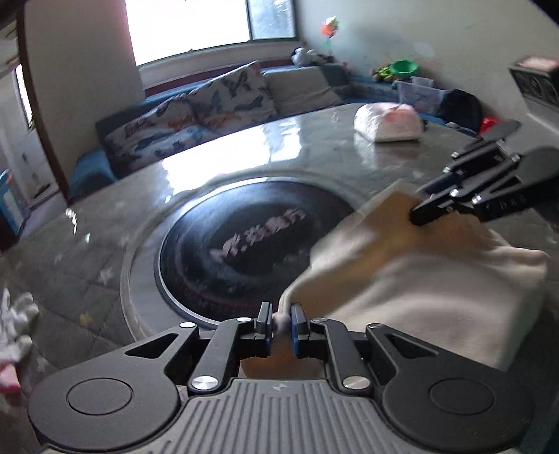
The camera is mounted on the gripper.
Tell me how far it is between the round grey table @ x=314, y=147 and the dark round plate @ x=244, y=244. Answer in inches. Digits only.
10.3

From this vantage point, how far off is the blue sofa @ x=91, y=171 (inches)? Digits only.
36.0

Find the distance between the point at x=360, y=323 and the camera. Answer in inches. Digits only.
6.2

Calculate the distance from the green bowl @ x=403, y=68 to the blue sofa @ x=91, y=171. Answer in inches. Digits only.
97.5

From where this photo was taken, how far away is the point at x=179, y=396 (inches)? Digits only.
2.1

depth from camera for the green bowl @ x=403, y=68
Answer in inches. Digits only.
68.6

